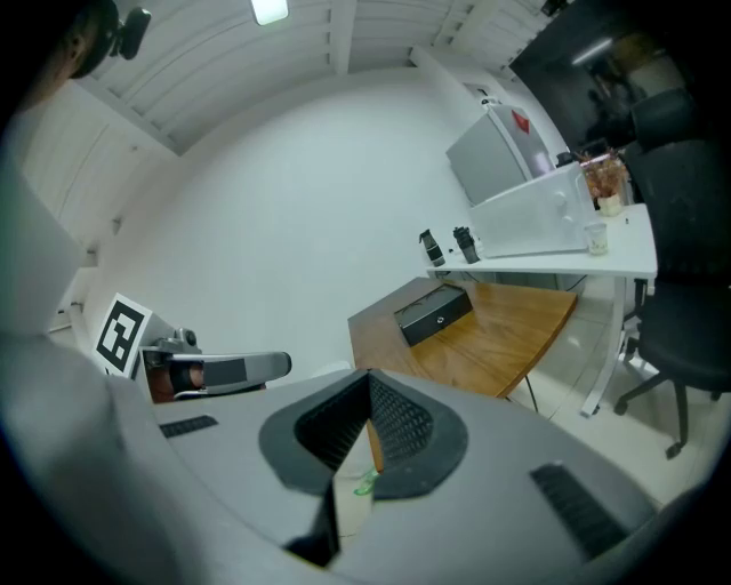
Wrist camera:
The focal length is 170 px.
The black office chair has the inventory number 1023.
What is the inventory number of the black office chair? The black office chair's inventory number is 1023.
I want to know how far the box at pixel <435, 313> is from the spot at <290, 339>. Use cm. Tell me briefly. approx 101.3 centimetres
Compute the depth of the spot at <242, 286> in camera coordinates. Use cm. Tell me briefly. Its depth is about 103.5 centimetres.
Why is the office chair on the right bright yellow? It isn't yellow; it's black.
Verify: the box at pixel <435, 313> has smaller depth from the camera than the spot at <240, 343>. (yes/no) yes
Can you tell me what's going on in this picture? A fisheye view from a gripper shows a white-walled room with a wooden table holding a dark case, a white table with various items on it, a black office chair, and another gripper-like device with a black-and-white marker on the left.
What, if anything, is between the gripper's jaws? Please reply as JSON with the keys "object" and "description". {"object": "unidentified thin item", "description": "pale, flat piece with a green mark on it, seen at the jaws"}
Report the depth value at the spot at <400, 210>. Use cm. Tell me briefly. The spot at <400, 210> sits about 116.6 centimetres away.
